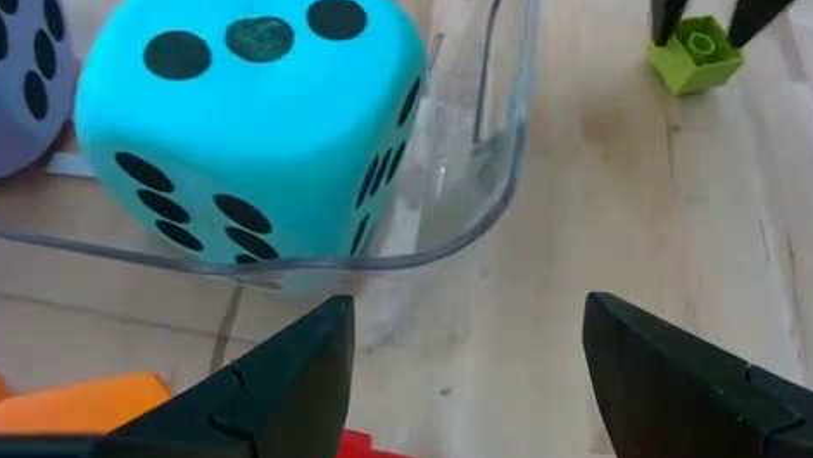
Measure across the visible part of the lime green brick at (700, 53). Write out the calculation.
Real span: about 3.8 cm
Endpoints: (663, 79), (725, 36)
Span in the image = sqrt((725 - 663)^2 + (79 - 36)^2) = 75 px
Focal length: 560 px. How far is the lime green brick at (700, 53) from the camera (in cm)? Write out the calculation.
Depth = focal length * real span / span in the image = 560 * 3.8 / 75 = 28.4 cm
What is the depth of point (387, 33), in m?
0.154
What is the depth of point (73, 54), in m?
0.235
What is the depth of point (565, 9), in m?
0.298
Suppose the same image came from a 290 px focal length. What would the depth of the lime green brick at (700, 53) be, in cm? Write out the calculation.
Depth = focal length * real span / span in the image = 290 * 3.8 / 75 = 14.7 cm
